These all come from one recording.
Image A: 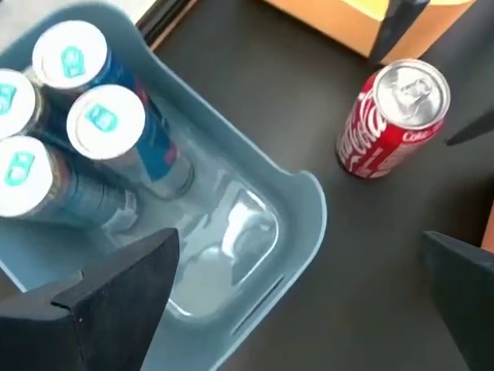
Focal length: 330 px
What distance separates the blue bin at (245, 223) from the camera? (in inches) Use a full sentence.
Relative to the camera, the blue bin at (245, 223) sits at a depth of 13.4 in.

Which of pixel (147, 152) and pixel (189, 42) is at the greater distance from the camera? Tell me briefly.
For pixel (147, 152) versus pixel (189, 42), the deeper object is pixel (189, 42).

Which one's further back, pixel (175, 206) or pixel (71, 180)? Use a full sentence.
Given pixel (175, 206) and pixel (71, 180), the farther one from the lens is pixel (175, 206).

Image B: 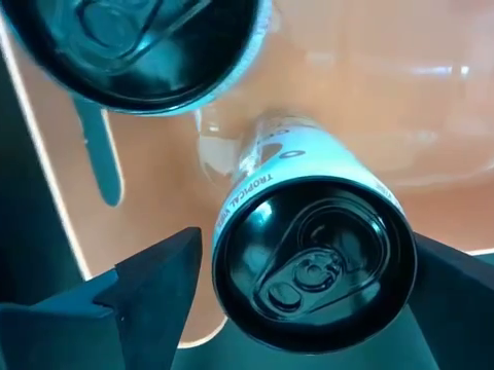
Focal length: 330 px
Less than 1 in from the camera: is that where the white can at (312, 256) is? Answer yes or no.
No

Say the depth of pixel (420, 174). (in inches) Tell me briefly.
The picture puts pixel (420, 174) at a depth of 9.0 in.

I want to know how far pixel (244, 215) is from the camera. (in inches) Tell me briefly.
Along the camera's viewing axis, pixel (244, 215) is 3.3 in out.

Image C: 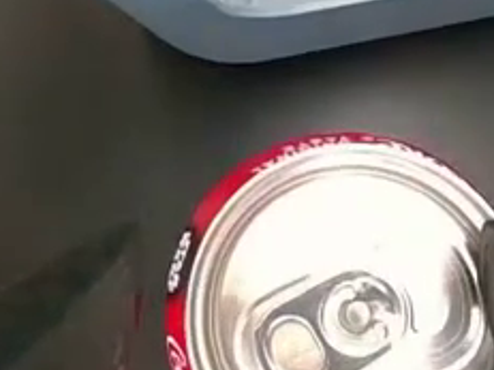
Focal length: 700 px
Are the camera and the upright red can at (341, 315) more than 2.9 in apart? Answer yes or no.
Yes

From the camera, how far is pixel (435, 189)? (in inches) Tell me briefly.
Pixel (435, 189) sits 4.5 in from the camera.

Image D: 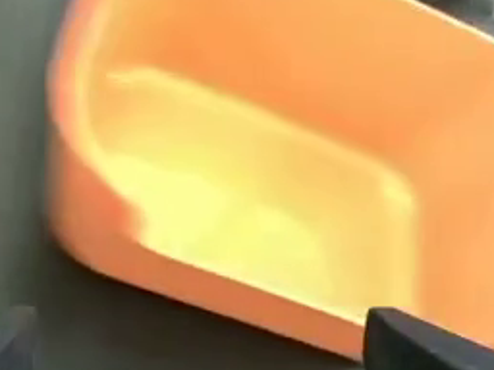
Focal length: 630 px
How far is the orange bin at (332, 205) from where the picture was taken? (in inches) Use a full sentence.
The estimated depth of the orange bin at (332, 205) from the camera is 17.4 in.

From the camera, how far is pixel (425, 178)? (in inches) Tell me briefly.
The camera is separated from pixel (425, 178) by 18.4 in.

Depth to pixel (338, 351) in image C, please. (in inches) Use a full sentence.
The distance from the camera to pixel (338, 351) in image C is 4.4 in.

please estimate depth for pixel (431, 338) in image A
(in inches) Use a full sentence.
The distance between the lens and pixel (431, 338) in image A is 11.9 in.

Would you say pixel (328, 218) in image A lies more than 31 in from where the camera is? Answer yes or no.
No

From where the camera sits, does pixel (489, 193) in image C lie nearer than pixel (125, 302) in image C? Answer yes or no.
No

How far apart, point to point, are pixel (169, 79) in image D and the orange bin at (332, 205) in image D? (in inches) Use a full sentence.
The distance separating pixel (169, 79) in image D and the orange bin at (332, 205) in image D is roughly 5.5 in.

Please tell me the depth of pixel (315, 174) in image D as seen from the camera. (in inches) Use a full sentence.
Pixel (315, 174) in image D appears at a camera distance of 17.6 in.

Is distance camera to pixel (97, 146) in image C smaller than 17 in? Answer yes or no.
Yes

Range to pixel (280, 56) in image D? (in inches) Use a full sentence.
The z-distance from the camera to pixel (280, 56) in image D is 16.2 in.

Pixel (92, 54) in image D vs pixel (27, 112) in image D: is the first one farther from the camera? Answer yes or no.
No

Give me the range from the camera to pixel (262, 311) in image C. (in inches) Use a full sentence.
In camera coordinates, pixel (262, 311) in image C has a depth of 4.4 in.

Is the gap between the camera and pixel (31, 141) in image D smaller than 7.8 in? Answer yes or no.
No

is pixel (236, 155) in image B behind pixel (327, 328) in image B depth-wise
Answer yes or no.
Yes

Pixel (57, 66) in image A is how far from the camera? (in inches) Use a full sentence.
Seen from the camera, pixel (57, 66) in image A lies at a depth of 9.4 in.

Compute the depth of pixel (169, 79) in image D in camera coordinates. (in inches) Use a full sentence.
The distance between the lens and pixel (169, 79) in image D is 16.6 in.

